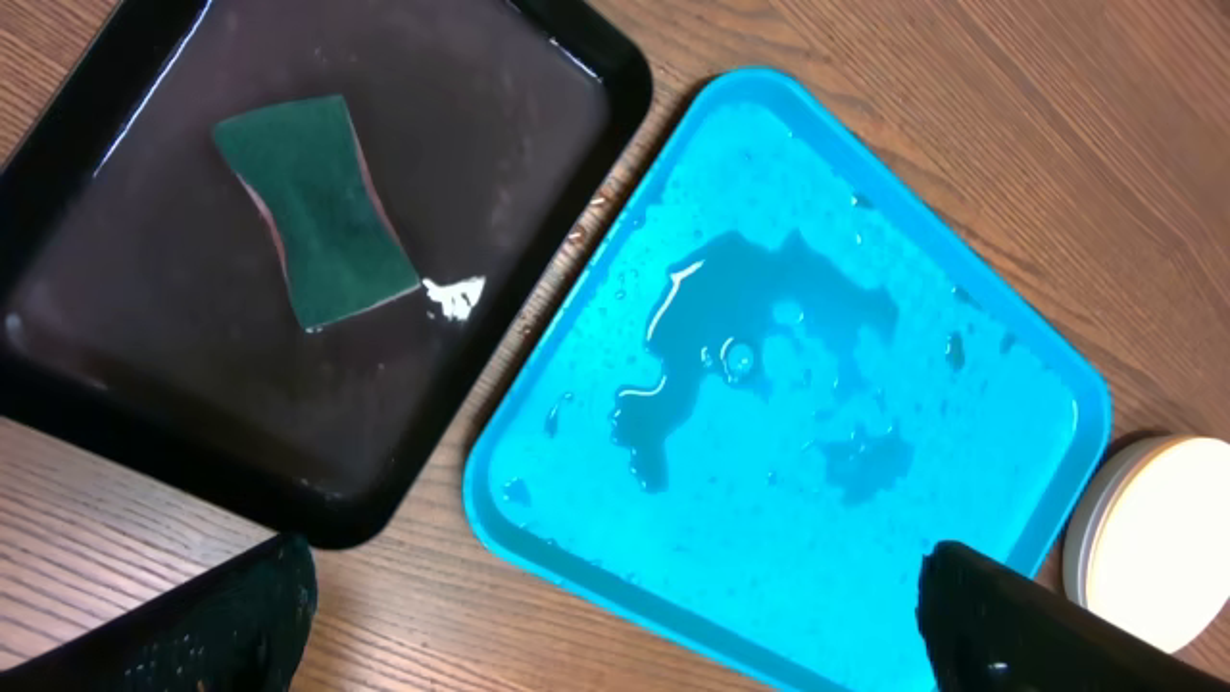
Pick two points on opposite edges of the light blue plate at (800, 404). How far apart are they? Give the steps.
Real size ~ 30.4 cm
Edge pixels: (671, 637), (938, 220)
Size in the image = sqrt((938 - 671)**2 + (637 - 220)**2) = 495 px
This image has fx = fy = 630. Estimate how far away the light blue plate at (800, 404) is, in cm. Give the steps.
Distance = focal length * real size / size in the image = 630 * 30.4 / 495 = 38.7 cm
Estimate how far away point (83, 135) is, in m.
0.24
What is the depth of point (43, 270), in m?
0.26
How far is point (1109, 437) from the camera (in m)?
0.49
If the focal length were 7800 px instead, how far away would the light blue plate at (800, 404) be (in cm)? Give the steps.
Distance = focal length * real size / size in the image = 7800 * 30.4 / 495 = 479.0 cm
